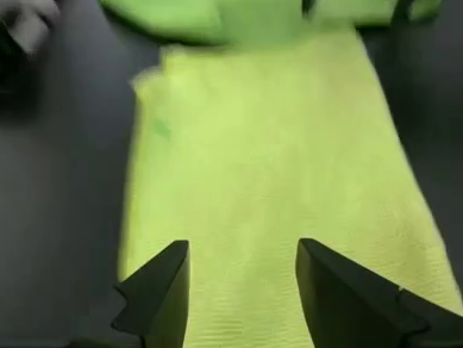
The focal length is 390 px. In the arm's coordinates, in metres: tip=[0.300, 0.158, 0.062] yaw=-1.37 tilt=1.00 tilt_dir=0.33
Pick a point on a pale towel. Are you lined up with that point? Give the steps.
Pale towel: at (275, 211)
Going straight down, the gripper lands at: (259, 323)
Offset right in the image ≈ 0.012 m
Offset up in the image ≈ 0.056 m
Image right, in the arm's axes = (cos(yaw), sin(yaw)) = (cos(-1.37), sin(-1.37)) = (0.199, -0.980)
Image up, in the arm's axes = (-sin(yaw), cos(yaw)) = (0.980, 0.199)
Move = offset right * image right + offset up * image up = 0.012 * (0.199, -0.980) + 0.056 * (0.980, 0.199) = (0.057, -0.001) m
New position = tip + move = (0.300, 0.158) + (0.057, -0.001) = (0.357, 0.157) m
Length of the move = sqrt(0.057^2 + (-0.001)^2) = 0.057 m
Lined up (within 0.02 m)? 0.057 >= 0.02, so no
